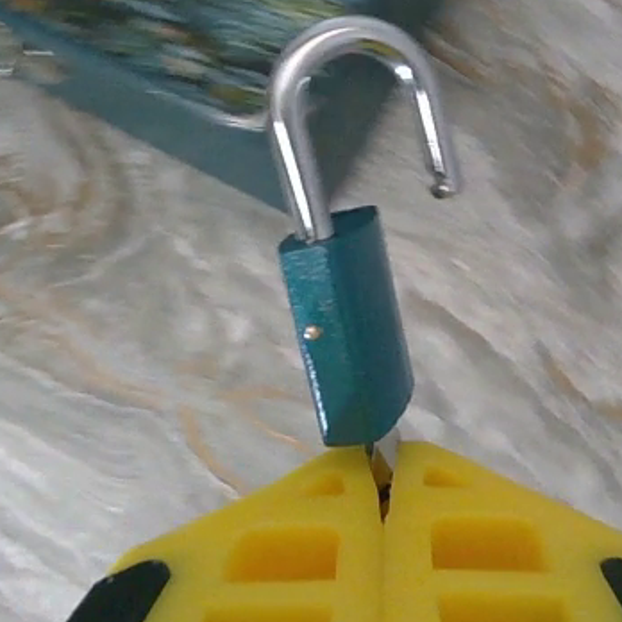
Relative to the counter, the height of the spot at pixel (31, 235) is 0 millimeters.
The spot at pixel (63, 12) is 77 millimeters above the counter.
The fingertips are 102 millimeters off the counter.
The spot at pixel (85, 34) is 76 millimeters above the counter.
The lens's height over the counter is 202 millimeters.
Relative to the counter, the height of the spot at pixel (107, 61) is 76 millimeters.
